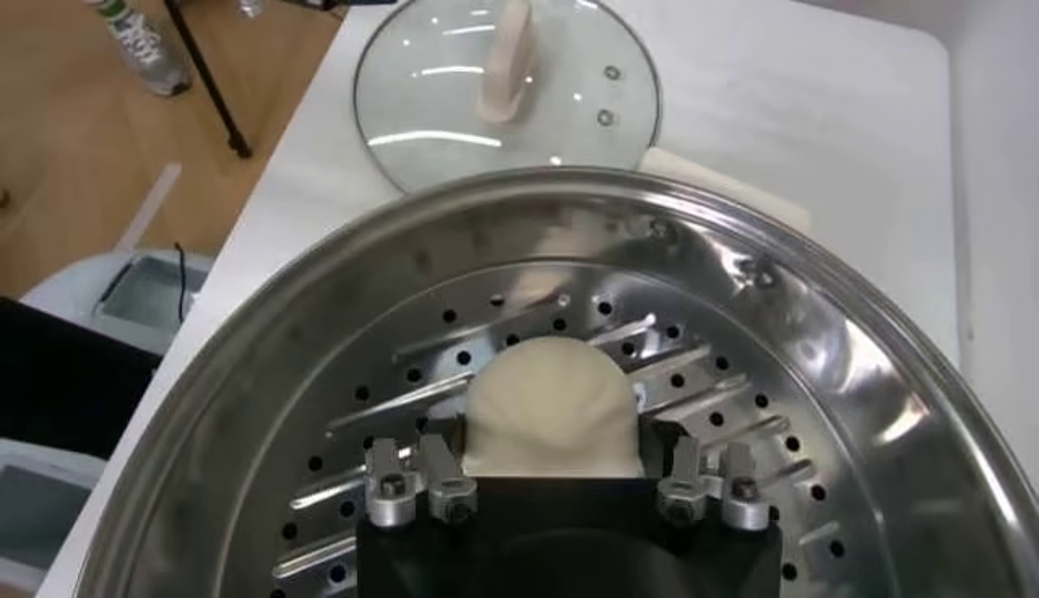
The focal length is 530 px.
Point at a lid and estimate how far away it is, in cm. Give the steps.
Location: (582, 121)
Endpoints: (354, 101), (653, 71)
Size in pixels = √((653 - 354)² + (101 - 71)²) = 301 px
Real size ≈ 27.9 cm
Distance = focal length × real size / size in pixels = 530 × 27.9 / 301 = 49.1 cm
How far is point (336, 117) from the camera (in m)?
0.48
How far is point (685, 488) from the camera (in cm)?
15.5
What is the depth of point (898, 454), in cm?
20.2
